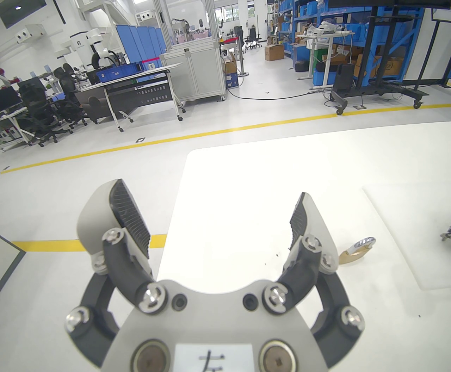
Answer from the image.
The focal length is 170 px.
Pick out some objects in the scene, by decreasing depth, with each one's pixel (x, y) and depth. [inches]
cardboard box: [273, 52], 203.9 in
white desk: [178, 104], 133.1 in
blue plastic bin: [318, 77], 107.8 in
blue plastic bin: [113, 73], 97.5 in
cardboard box: [393, 67], 86.4 in
black wheeled stand: [380, 87], 81.4 in
white desk: [229, 229], 12.9 in
small metal part: [358, 250], 8.9 in

